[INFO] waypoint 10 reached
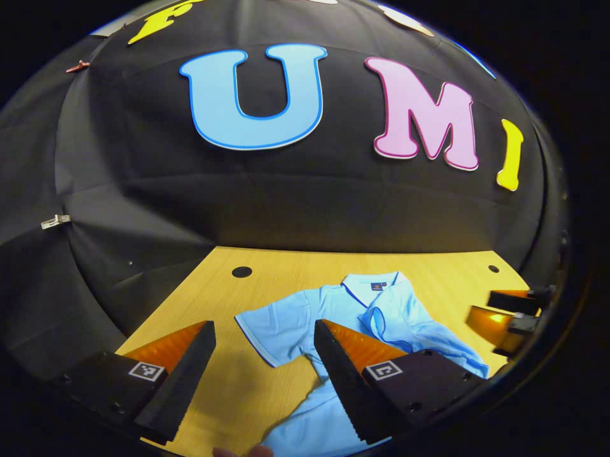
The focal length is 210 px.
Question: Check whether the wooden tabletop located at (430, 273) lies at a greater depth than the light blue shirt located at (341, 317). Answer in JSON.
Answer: {"answer": true}

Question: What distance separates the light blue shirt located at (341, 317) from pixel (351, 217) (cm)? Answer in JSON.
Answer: {"answer_cm": 27.8}

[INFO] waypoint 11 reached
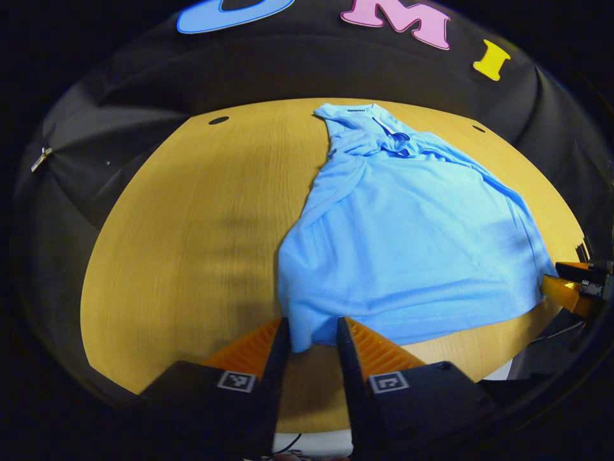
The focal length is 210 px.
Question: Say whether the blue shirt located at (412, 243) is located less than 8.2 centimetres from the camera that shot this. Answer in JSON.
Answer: {"answer": false}

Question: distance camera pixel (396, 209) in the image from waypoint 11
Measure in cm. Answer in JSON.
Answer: {"answer_cm": 20.6}

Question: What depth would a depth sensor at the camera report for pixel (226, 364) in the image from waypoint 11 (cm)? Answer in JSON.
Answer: {"answer_cm": 7.5}

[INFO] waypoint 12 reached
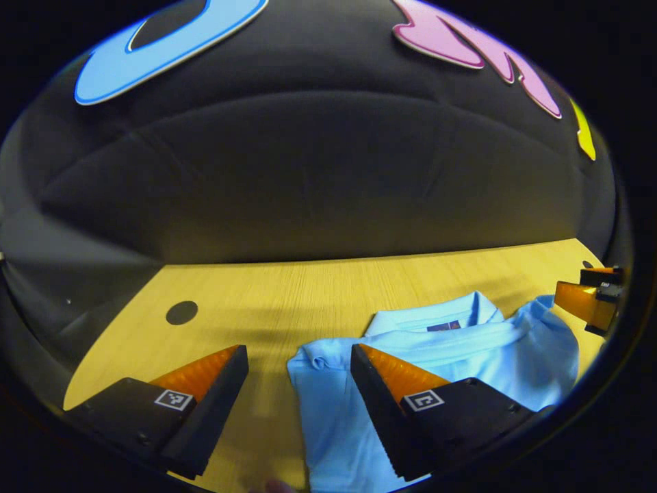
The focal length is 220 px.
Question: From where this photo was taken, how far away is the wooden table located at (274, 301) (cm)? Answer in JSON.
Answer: {"answer_cm": 27.3}

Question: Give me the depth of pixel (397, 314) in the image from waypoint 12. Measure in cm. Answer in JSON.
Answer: {"answer_cm": 23.6}

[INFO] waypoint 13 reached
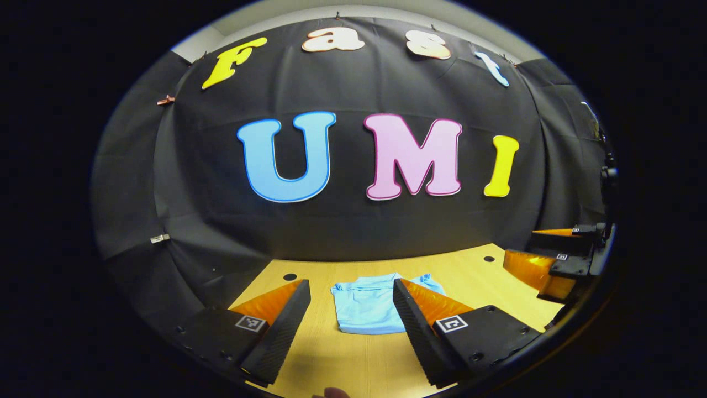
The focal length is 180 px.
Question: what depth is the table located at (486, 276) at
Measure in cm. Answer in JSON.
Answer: {"answer_cm": 45.7}

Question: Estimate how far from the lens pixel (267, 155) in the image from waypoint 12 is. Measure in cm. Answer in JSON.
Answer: {"answer_cm": 19.9}

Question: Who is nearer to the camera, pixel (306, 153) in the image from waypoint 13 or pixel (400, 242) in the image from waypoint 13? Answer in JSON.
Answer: {"answer": "pixel (306, 153) in the image from waypoint 13"}

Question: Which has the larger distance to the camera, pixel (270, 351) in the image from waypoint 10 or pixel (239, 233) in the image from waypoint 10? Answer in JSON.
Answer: {"answer": "pixel (239, 233) in the image from waypoint 10"}

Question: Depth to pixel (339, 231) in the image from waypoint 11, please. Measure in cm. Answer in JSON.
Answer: {"answer_cm": 19.2}

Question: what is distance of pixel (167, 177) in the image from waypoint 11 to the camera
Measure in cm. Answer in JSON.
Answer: {"answer_cm": 27.7}

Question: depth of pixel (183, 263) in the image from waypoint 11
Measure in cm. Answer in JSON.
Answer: {"answer_cm": 17.9}

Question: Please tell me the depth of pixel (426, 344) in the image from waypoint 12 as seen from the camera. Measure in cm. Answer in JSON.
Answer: {"answer_cm": 18.7}

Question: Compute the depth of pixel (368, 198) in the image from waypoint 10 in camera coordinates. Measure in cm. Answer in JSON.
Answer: {"answer_cm": 47.6}

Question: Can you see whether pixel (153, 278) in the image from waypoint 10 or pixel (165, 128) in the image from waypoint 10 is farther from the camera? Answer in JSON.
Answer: {"answer": "pixel (153, 278) in the image from waypoint 10"}

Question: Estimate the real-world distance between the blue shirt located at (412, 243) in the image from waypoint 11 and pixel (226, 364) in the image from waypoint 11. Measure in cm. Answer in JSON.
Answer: {"answer_cm": 18.6}

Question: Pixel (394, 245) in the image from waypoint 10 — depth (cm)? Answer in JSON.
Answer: {"answer_cm": 57.0}

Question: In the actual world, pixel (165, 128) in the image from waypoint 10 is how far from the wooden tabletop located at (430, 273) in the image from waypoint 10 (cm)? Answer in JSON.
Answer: {"answer_cm": 80.8}

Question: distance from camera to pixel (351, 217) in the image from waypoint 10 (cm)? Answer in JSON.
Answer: {"answer_cm": 51.6}

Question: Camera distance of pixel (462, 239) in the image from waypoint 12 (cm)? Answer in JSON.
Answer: {"answer_cm": 31.5}

